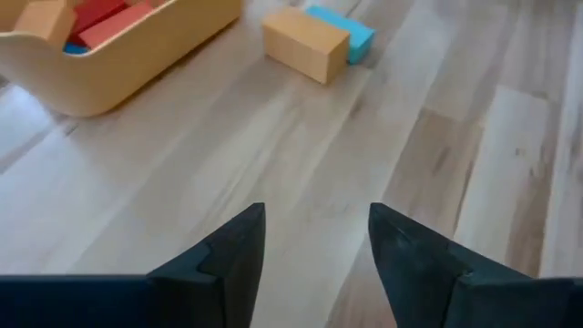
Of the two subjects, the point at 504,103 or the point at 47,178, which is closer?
the point at 47,178

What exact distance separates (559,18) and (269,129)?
27.7 centimetres

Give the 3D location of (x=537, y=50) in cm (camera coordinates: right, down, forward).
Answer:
(20.0, -9.5, 23.8)

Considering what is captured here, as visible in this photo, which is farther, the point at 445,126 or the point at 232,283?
the point at 445,126

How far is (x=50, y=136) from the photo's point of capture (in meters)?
0.21

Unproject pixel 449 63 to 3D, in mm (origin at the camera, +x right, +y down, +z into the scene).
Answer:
(125, -82, 234)

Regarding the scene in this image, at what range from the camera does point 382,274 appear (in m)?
0.09

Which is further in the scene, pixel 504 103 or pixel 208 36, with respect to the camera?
pixel 208 36

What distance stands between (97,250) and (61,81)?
0.330ft

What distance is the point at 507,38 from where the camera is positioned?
0.25 metres

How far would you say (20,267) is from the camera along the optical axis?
16.3 centimetres

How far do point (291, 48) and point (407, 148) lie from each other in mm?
109

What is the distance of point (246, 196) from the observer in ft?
0.59

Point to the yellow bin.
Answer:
[137, 55]

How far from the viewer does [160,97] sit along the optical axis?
0.22 m

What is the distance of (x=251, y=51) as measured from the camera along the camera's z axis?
24.5cm

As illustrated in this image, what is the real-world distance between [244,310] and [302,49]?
182mm

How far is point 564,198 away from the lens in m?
0.18
